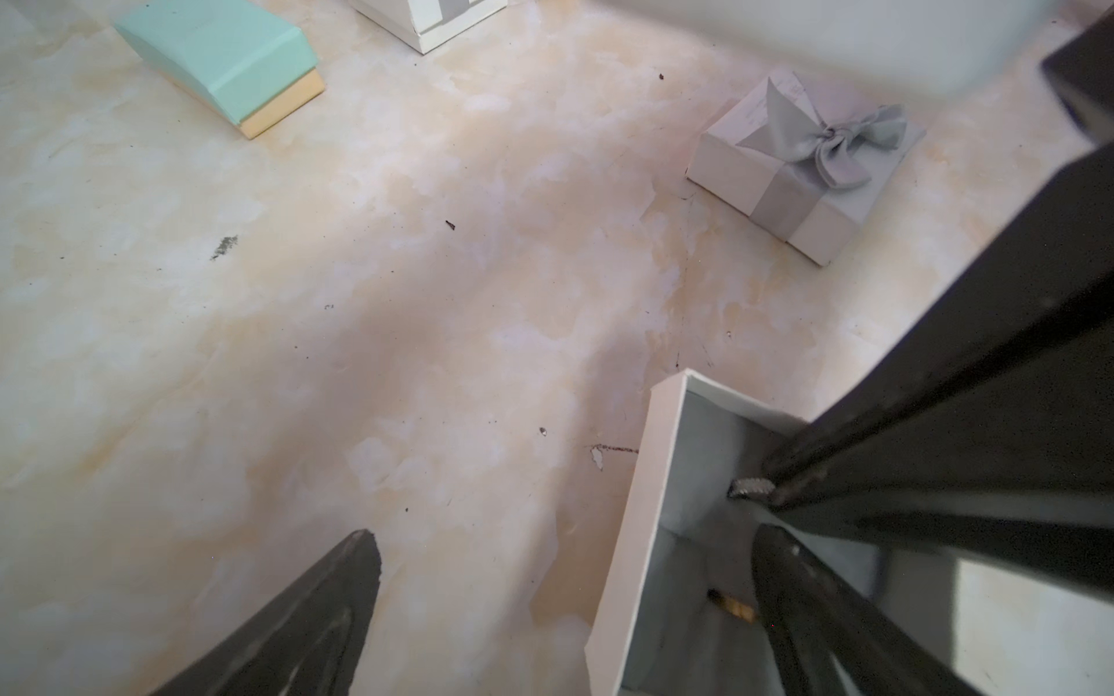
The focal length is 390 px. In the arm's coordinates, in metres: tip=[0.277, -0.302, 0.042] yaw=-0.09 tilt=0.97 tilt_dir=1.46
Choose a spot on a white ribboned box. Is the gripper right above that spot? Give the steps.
White ribboned box: pixel (423, 22)
Spot straight below the gripper: (559, 553)
Gap right in the picture ≈ -0.078 m
Gap up in the picture ≈ 0.248 m
Picture right, in the arm's axes = (cos(yaw), sin(yaw)) = (cos(-0.09), sin(-0.09)) = (0.996, -0.090)
Picture up, in the arm's axes = (-sin(yaw), cos(yaw)) = (0.090, 0.996)
Move = gap right * picture right + gap up * picture up = -0.078 * (0.996, -0.090) + 0.248 * (0.090, 0.996) = (-0.055, 0.254) m
Goal = tip + move = (0.277, -0.302) + (-0.055, 0.254) = (0.222, -0.048) m
Distance to move = sqrt((-0.055)^2 + 0.254^2) = 0.260 m
Lined up (within 0.02 m)? 0.260 >= 0.02, so no
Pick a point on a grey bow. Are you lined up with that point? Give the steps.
Grey bow: pixel (791, 138)
Spot straight below the gripper: (559, 553)
Gap right in the picture ≈ 0.096 m
Gap up in the picture ≈ 0.142 m
Picture right, in the arm's axes = (cos(yaw), sin(yaw)) = (cos(-0.09), sin(-0.09)) = (0.996, -0.090)
Picture up, in the arm's axes = (-sin(yaw), cos(yaw)) = (0.090, 0.996)
Move = gap right * picture right + gap up * picture up = 0.096 * (0.996, -0.090) + 0.142 * (0.090, 0.996) = (0.108, 0.133) m
Goal = tip + move = (0.277, -0.302) + (0.108, 0.133) = (0.385, -0.169) m
Distance to move = sqrt(0.108^2 + 0.133^2) = 0.171 m
Lined up (within 0.02 m)? 0.171 >= 0.02, so no
